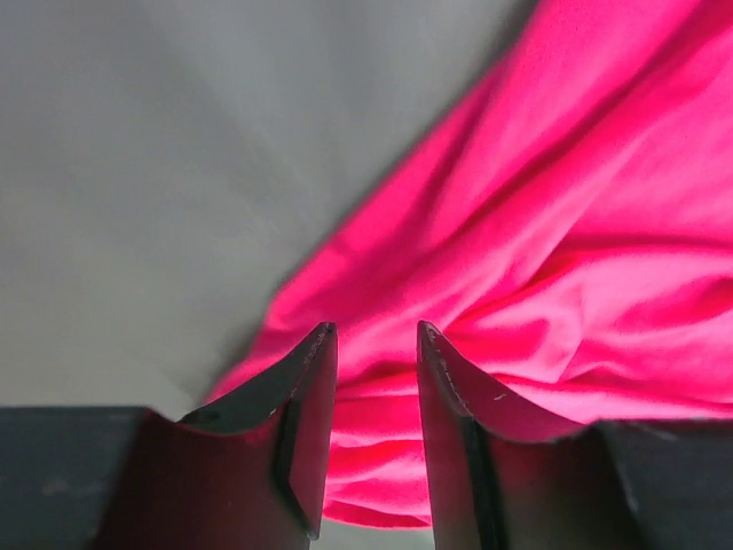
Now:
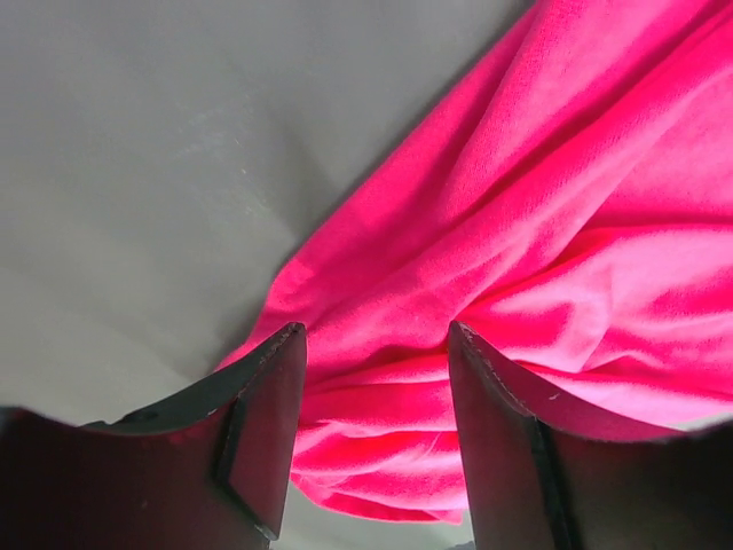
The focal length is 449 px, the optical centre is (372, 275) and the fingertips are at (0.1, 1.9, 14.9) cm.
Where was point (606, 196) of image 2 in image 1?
[572, 223]
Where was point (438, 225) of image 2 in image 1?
[422, 252]
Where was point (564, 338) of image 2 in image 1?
[540, 351]
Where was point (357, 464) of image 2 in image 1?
[352, 473]
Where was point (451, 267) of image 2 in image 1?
[435, 289]
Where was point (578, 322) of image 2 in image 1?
[553, 336]
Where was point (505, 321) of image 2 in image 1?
[486, 336]
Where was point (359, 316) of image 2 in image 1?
[354, 333]
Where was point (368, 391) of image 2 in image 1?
[362, 403]
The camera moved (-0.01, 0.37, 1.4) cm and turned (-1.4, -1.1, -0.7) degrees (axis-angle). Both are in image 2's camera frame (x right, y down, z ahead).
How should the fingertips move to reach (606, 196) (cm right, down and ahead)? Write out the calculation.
Match in image 1: (572, 223)
Lens distortion: small
Without the rotation = (572, 223) rotated by (1.4, 1.1, 0.7) degrees = (584, 214)
Parallax in x = 584 - 606 = -22 px
Pixels from centre = 584 - 372 = 212 px
Depth = (focal length * move right - pixels from centre * move ahead) / parallax = (449 * (-0.01) - 212 * 1.4) / (-22) = (-4.49 - 296.8) / (-22) = -301.29 / (-22) = 13.7 cm
Right of the camera = (x - centre x) * depth / focal length = (606 - 372) * 13.7 / 449 = 7.1 cm
Down from the camera = (y - centre y) * depth / focal length = (196 - 275) * 13.7 / 449 = -2.4 cm
Offset = (right, down, depth) - fingertips = (7.1, -2.4, 13.7) - (0.1, 1.9, 14.9) = (7.0, -4.3, -1.2) cm
Between the fingers? no
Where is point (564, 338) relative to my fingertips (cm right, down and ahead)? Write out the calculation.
Match in image 1: (540, 351)
Lens distortion: small
Without the rotation = (540, 351) rotated by (1.4, 1.1, 0.7) degrees = (548, 342)
Parallax in x = 548 - 564 = -16 px
Pixels from centre = 548 - 372 = 176 px
Depth = (focal length * move right - pixels from centre * move ahead) / parallax = (449 * (-0.01) - 176 * 1.4) / (-16) = (-4.49 - 246.4) / (-16) = -250.89 / (-16) = 15.7 cm
Right of the camera = (x - centre x) * depth / focal length = (564 - 372) * 15.7 / 449 = 6.7 cm
Down from the camera = (y - centre y) * depth / focal length = (338 - 275) * 15.7 / 449 = 2.2 cm
Offset = (right, down, depth) - fingertips = (6.7, 2.2, 15.7) - (0.1, 1.9, 14.9) = (6.6, 0.3, 0.8) cm
Between the fingers? no
